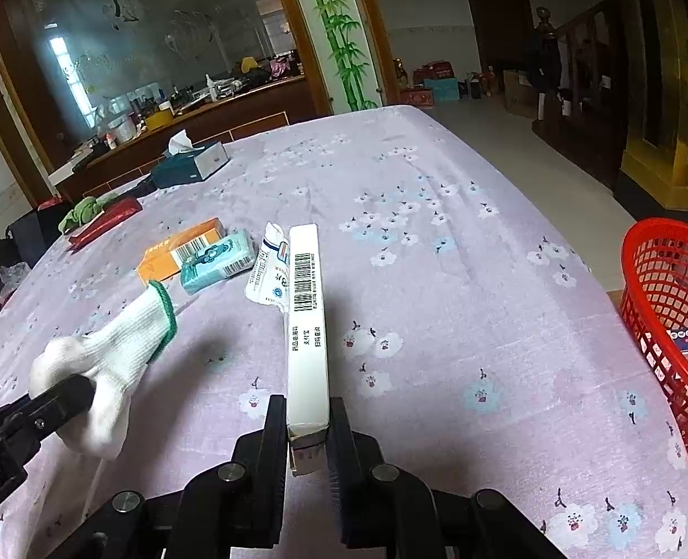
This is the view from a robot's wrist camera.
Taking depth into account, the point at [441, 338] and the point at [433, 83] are 437.0 cm apart.
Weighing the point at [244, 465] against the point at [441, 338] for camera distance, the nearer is the point at [244, 465].
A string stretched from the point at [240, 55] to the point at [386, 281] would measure 122.2 cm.
